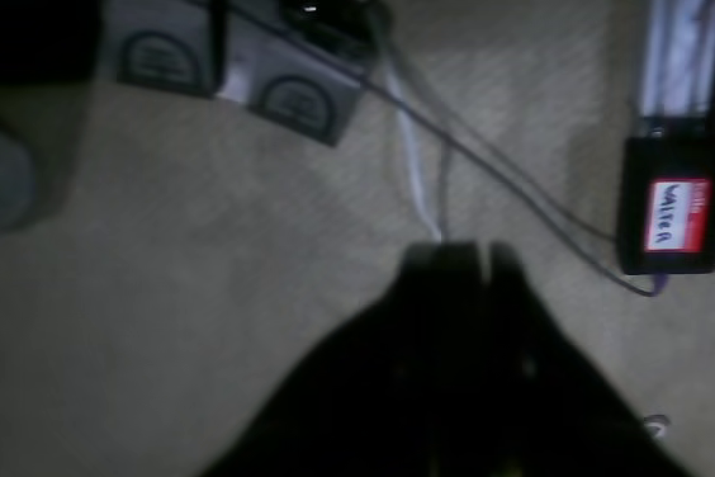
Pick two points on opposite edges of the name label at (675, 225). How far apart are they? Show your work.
Actual size ≈ 6.4 cm
Edges: (672, 251), (682, 179)
Apparent size = √((682 - 672)² + (251 - 179)²) = 73 px
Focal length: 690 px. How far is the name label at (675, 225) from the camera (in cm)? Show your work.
Depth = focal length · actual size / apparent size = 690 · 6.4 / 73 = 60.5 cm
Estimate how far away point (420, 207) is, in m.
0.688
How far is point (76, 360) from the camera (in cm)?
82.6
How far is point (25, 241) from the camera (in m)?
0.727
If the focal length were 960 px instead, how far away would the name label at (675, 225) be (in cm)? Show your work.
Depth = focal length · actual size / apparent size = 960 · 6.4 / 73 = 84.2 cm
